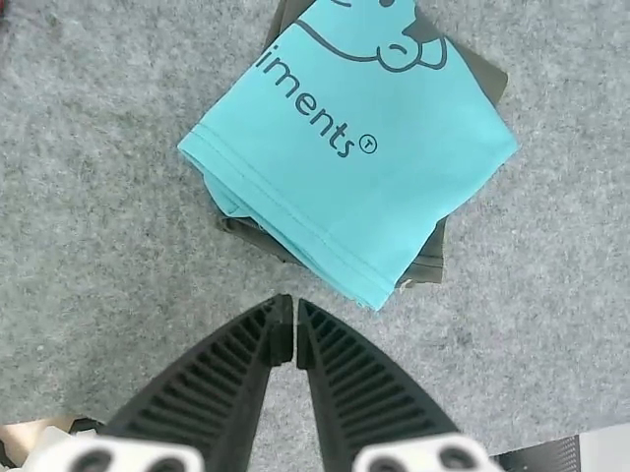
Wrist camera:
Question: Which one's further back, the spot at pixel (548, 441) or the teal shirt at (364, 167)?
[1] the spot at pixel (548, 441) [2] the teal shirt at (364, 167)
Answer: [1]

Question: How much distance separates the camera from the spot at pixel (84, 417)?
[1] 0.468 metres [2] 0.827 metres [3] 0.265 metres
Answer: [3]

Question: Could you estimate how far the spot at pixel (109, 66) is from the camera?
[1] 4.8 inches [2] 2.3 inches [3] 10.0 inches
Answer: [3]

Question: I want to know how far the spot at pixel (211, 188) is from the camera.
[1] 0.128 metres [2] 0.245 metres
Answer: [2]

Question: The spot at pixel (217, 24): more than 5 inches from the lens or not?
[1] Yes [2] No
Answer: [1]

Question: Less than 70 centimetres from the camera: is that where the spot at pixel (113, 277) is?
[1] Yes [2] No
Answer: [1]

